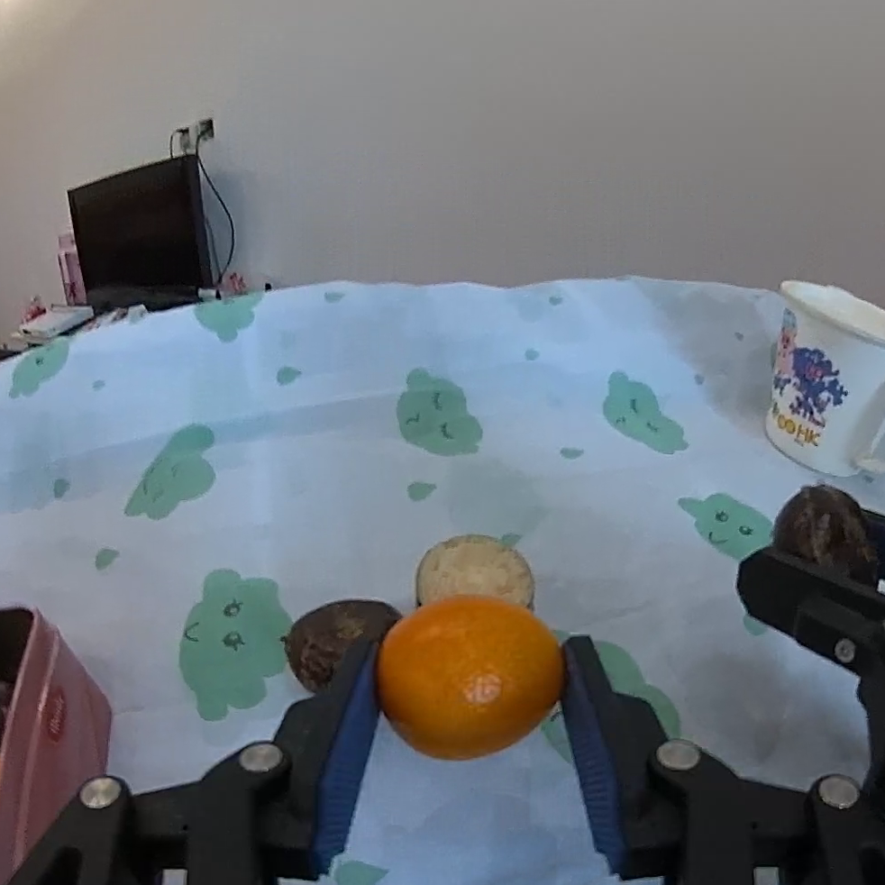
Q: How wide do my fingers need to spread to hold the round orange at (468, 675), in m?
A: 0.038 m.
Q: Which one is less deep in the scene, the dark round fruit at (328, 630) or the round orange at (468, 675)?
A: The round orange.
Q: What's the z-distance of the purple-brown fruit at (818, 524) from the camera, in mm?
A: 117 mm.
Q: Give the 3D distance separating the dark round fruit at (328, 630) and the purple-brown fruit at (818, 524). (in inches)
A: 5.5 in.
